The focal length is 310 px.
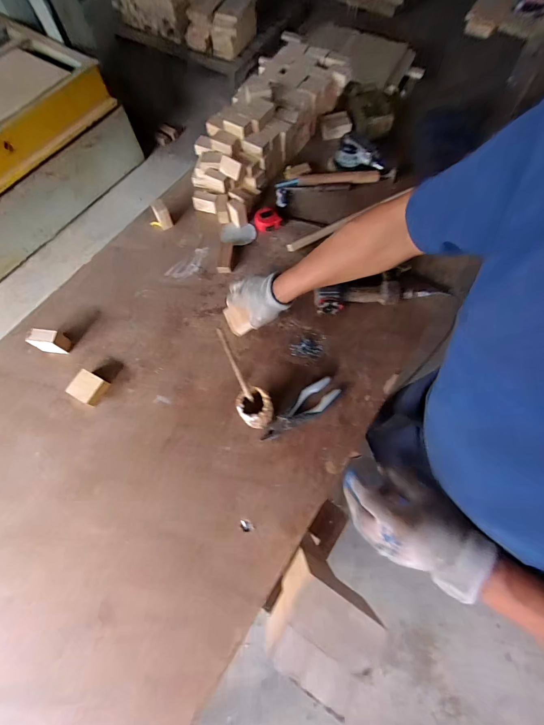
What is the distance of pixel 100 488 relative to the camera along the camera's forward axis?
0.617 meters

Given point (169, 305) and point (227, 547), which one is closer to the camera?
point (227, 547)

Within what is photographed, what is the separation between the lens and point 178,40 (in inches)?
68.00

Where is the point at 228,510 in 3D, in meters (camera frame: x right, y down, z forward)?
(-0.083, 0.283, 0.591)

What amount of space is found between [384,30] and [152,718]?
2.659m

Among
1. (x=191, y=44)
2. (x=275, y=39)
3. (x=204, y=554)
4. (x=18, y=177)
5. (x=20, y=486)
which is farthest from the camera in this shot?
(x=275, y=39)

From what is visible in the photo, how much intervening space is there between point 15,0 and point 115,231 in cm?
118.0

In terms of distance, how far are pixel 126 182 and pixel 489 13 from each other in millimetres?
1570

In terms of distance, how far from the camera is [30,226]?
155.8 cm

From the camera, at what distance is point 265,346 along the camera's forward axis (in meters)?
0.726

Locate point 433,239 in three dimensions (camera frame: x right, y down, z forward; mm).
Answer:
(183, -139, 348)

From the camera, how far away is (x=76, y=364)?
2.329 ft

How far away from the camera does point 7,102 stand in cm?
122.2

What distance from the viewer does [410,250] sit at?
0.445 m

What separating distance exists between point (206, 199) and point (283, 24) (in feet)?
5.745

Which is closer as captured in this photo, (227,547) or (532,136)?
(532,136)

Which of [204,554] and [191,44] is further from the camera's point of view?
[191,44]

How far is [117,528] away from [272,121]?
1006 mm

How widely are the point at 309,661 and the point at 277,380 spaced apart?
456 millimetres

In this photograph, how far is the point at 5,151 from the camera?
4.387 ft

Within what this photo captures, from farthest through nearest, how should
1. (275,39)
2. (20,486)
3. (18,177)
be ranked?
(275,39)
(18,177)
(20,486)

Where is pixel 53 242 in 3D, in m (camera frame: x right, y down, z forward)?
(-1.182, -0.649, 1.666)

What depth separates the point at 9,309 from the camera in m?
1.514
